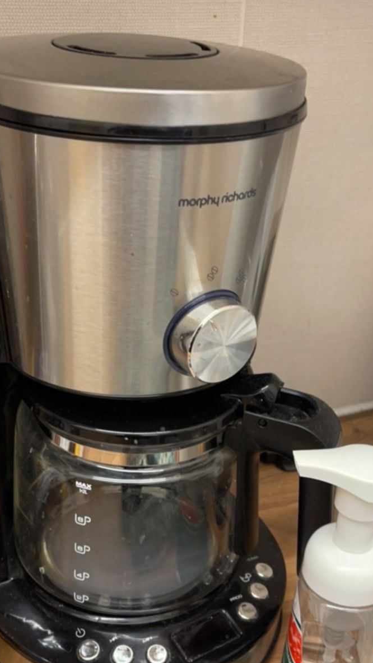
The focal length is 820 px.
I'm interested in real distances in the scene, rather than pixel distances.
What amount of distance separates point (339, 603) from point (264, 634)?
138 millimetres

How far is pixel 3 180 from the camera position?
0.49 meters

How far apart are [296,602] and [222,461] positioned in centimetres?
12

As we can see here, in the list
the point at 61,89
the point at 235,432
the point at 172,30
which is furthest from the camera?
the point at 172,30

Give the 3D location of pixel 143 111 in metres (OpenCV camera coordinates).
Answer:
(-0.02, -0.12, 0.44)

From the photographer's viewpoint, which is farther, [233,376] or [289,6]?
[289,6]

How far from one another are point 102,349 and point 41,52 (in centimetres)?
19

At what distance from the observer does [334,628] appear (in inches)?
21.7

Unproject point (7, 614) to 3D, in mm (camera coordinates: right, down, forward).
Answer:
(-137, 216, 619)

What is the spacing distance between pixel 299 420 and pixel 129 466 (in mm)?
121

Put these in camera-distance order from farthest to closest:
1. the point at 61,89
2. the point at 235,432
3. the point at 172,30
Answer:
1. the point at 172,30
2. the point at 235,432
3. the point at 61,89

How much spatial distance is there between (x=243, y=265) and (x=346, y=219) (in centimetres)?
41

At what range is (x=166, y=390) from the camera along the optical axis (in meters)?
0.53

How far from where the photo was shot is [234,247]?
0.50m

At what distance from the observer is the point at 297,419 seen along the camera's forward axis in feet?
1.79

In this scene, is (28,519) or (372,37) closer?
(28,519)

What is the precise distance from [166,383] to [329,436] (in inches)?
4.5

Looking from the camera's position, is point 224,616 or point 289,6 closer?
point 224,616

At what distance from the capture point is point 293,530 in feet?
2.63

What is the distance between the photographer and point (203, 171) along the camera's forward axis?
0.46 meters

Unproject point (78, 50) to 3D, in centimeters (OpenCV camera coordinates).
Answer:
(-7, -18, 52)

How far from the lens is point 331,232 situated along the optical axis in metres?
0.89

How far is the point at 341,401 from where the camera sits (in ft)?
3.37
